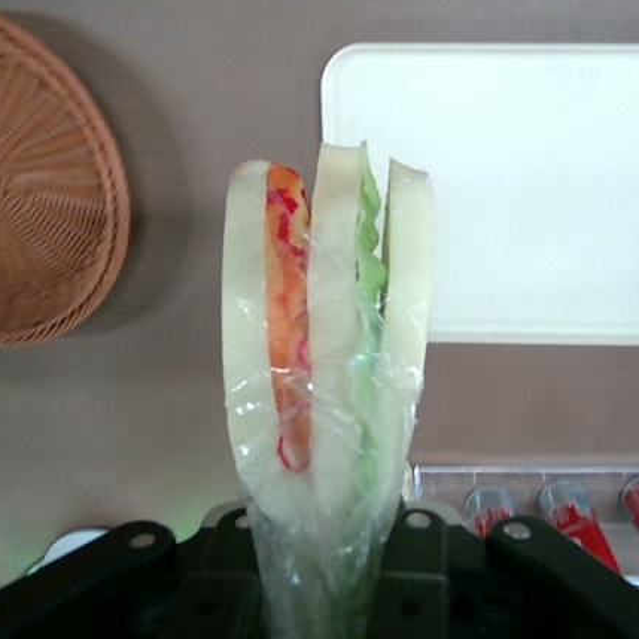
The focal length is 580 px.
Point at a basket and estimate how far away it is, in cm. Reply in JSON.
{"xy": [15, 200], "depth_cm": 52.5}
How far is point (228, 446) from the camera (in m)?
0.623
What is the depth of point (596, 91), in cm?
48.2
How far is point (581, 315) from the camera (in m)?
0.552
